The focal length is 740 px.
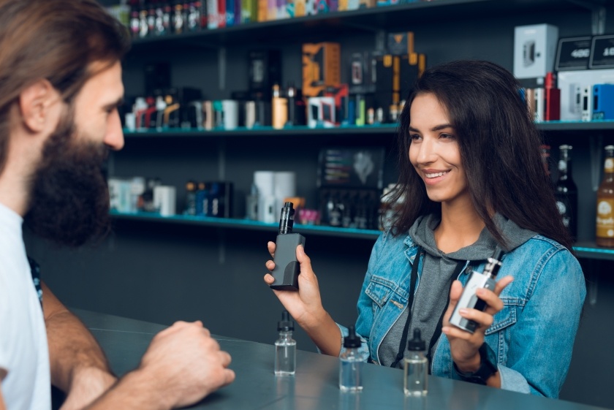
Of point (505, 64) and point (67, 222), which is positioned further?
point (505, 64)

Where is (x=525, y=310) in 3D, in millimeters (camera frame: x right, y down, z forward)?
(481, 232, 1625)

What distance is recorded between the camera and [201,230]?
13.8 feet

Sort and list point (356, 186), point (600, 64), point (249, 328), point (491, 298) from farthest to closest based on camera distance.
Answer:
point (249, 328)
point (356, 186)
point (600, 64)
point (491, 298)

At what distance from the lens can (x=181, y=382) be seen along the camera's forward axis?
3.73ft

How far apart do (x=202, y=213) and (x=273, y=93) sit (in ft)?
2.32

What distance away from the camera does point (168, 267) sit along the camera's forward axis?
4375mm

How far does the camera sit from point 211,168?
4142 millimetres

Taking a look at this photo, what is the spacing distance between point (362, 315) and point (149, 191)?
2.36 m

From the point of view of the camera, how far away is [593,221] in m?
2.93

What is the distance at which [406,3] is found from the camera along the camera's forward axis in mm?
3019

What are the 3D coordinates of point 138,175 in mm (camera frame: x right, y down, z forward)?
(-1035, -179, 4520)

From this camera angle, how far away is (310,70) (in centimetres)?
349

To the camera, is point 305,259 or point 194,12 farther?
point 194,12

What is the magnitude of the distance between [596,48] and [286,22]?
1338 millimetres

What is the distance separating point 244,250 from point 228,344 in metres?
2.44

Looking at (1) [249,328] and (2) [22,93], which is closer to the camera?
(2) [22,93]

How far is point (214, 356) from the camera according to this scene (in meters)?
1.18

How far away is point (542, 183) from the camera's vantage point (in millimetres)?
1791

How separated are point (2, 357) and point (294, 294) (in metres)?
0.92

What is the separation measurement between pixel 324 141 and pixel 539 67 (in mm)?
1150

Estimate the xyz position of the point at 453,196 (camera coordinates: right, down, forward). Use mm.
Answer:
(359, -20, 1813)

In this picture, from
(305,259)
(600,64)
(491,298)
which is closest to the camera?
(491,298)
